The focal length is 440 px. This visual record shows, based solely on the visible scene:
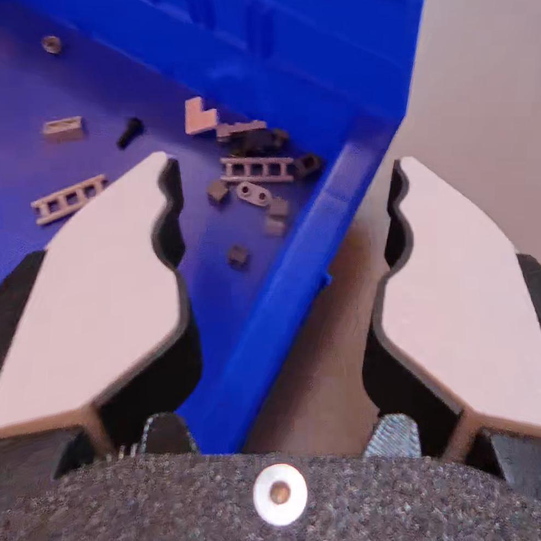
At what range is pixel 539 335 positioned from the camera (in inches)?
2.92

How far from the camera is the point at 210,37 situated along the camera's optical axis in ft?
0.491

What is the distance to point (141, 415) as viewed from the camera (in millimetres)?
73

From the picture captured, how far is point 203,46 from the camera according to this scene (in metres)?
0.157

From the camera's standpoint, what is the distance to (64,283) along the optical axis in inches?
3.29

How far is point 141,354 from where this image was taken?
7.2 centimetres

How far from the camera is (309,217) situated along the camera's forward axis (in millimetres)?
144

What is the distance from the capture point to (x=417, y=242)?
0.091 m

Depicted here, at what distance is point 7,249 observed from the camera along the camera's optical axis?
0.192 meters

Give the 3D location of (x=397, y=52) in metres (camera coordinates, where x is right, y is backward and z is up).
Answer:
(0.037, -0.114, 0.063)

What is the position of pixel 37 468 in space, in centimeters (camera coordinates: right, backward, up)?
(-2.8, -6.1, -2.3)
